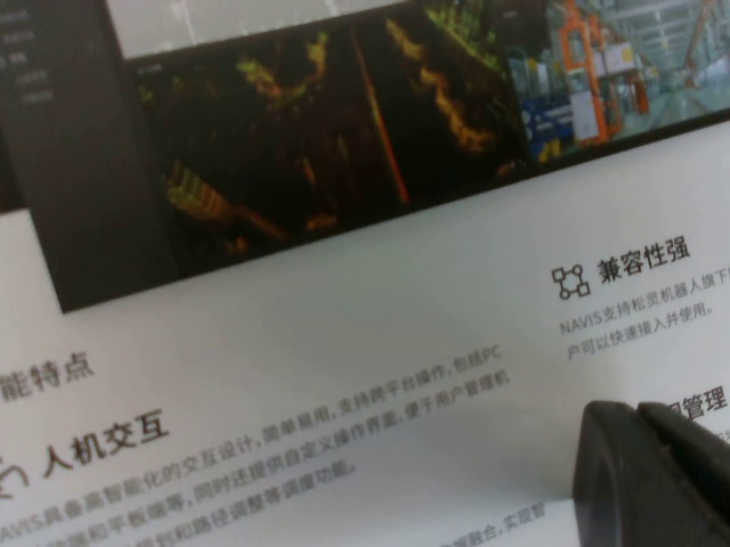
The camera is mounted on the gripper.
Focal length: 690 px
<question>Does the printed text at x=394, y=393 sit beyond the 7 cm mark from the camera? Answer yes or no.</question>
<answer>yes</answer>
